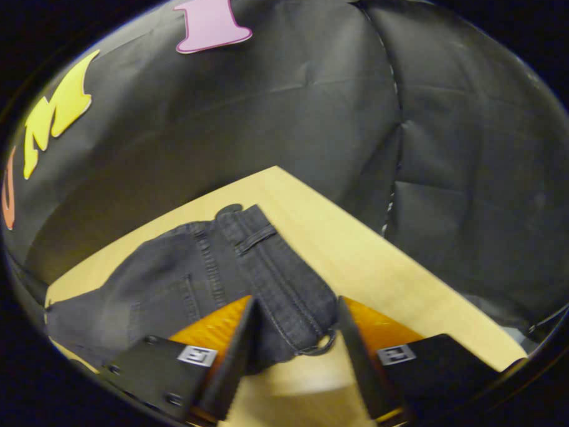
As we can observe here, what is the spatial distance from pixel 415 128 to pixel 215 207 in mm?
572

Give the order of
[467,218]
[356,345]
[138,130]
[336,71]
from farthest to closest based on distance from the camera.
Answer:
[467,218], [336,71], [138,130], [356,345]

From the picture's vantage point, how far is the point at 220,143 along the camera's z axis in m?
0.38

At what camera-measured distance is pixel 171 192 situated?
1.269 feet

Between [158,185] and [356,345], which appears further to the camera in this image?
[158,185]

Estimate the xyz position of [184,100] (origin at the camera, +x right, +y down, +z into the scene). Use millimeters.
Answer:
(-199, -253, 298)

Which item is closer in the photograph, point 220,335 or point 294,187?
point 220,335

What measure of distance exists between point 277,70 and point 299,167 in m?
0.28

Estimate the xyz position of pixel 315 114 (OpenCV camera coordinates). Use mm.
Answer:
(69, -263, 410)

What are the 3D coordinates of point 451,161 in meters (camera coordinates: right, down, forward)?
(0.473, -0.175, 0.406)

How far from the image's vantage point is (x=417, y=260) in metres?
0.65

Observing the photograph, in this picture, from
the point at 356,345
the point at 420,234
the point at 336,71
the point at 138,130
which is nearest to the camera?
the point at 356,345

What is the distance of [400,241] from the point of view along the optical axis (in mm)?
675

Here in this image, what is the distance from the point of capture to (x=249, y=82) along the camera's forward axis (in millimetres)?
333

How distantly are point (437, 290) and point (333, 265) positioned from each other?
101 millimetres

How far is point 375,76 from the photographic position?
0.38 metres

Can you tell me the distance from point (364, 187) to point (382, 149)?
0.14 m

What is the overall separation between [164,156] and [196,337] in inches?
15.21

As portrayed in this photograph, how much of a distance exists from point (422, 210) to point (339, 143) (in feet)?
1.28

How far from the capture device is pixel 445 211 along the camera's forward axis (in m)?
0.49

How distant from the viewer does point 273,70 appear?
0.33 meters

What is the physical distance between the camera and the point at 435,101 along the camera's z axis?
1.121ft

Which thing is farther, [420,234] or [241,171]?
[420,234]
